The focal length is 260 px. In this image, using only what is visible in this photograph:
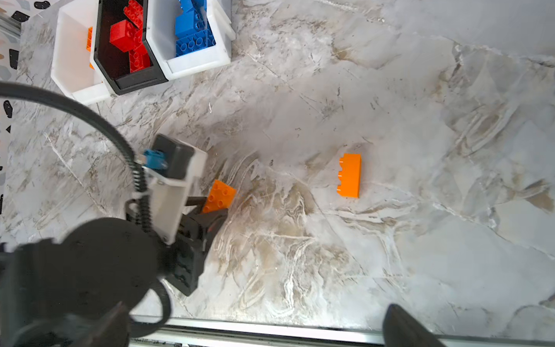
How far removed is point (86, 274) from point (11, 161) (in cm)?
74.4

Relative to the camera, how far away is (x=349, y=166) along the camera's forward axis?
31.1cm

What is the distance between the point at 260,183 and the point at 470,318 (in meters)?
0.271

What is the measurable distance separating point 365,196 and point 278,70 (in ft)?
0.695

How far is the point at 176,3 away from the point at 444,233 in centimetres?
51.8

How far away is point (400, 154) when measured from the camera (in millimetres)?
325

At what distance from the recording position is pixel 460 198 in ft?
0.986

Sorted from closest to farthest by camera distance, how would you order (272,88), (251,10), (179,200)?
(179,200) → (272,88) → (251,10)

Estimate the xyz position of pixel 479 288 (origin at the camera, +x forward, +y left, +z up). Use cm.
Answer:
(28.4, -20.4, -10.9)

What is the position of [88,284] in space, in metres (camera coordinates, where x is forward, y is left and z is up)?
(0.134, 0.103, -0.057)

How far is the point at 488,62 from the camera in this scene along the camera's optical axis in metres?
0.310

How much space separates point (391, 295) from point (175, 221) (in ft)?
0.821

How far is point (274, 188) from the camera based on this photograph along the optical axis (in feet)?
1.211

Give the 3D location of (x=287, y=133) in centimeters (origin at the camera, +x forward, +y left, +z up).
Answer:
(37.5, -1.3, 5.4)

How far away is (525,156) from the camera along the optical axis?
0.945ft

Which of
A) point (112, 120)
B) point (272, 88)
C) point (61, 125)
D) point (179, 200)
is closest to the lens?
point (179, 200)

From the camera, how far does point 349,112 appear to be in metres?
0.351

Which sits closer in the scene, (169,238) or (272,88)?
(169,238)

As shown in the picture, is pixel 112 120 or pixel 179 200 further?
pixel 112 120

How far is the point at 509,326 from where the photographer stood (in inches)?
10.75

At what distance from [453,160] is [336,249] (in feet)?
0.531

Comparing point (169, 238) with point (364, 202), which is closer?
point (169, 238)

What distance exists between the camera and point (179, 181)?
0.759 ft
